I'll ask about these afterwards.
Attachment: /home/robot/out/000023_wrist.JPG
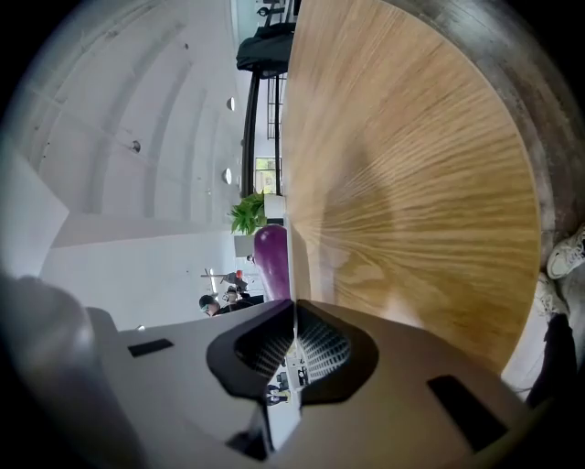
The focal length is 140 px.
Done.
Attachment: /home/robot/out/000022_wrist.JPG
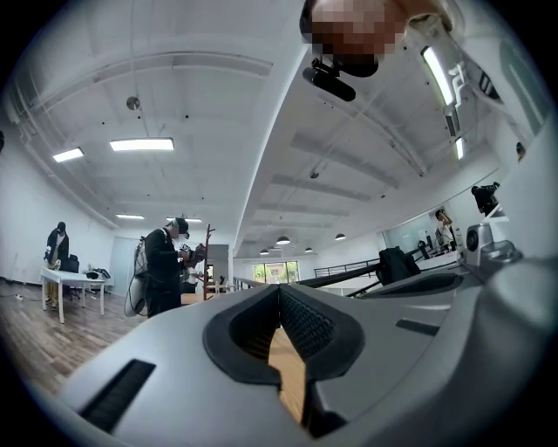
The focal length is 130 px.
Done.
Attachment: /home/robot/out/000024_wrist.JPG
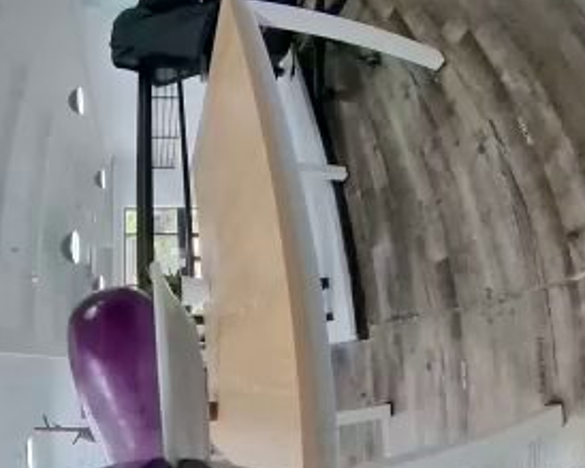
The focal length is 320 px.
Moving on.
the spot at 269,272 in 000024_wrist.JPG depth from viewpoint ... 50.9 cm
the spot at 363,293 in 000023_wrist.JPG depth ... 9.1 cm
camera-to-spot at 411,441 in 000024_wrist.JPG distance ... 106.0 cm
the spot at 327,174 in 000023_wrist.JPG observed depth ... 15.0 cm
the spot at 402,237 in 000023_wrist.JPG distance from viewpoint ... 5.9 cm
